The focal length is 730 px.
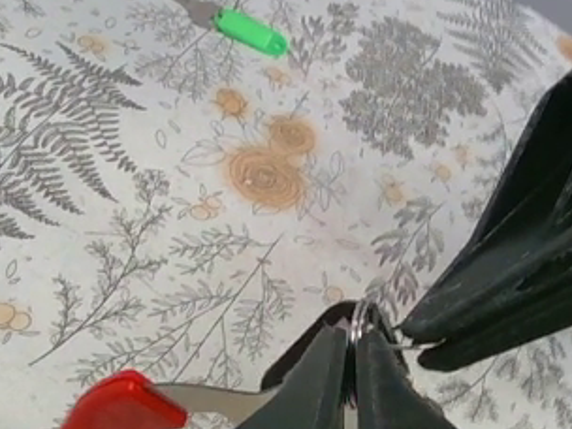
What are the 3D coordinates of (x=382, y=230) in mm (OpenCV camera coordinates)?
(53, 9, 399)

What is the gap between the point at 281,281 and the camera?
0.354m

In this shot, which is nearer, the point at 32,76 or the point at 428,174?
the point at 32,76

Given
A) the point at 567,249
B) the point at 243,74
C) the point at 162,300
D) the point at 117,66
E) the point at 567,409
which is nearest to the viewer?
the point at 567,249

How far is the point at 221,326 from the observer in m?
0.327

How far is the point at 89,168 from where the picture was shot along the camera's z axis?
0.360 meters

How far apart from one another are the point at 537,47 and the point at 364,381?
1.795 ft

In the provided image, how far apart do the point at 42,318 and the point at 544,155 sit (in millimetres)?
213

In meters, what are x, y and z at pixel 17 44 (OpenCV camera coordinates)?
(-0.137, -0.087, 0.397)

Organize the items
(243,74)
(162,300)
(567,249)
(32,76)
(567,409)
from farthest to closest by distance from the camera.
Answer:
(243,74), (32,76), (567,409), (162,300), (567,249)

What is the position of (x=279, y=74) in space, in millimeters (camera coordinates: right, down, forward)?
(-3, -85, 455)

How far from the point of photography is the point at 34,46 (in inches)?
15.75

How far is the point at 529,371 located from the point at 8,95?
0.295m

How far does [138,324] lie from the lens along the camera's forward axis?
314 mm

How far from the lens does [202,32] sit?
17.91 inches

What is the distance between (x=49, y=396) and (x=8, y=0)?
23.4 cm

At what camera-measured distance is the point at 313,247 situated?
1.231 ft

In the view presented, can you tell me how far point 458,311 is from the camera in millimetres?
147

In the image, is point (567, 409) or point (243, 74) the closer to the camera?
point (567, 409)

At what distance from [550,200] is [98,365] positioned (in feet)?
0.660

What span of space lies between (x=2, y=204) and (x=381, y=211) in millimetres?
191

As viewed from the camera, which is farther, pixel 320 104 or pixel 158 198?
pixel 320 104

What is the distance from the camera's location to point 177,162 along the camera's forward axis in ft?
1.249
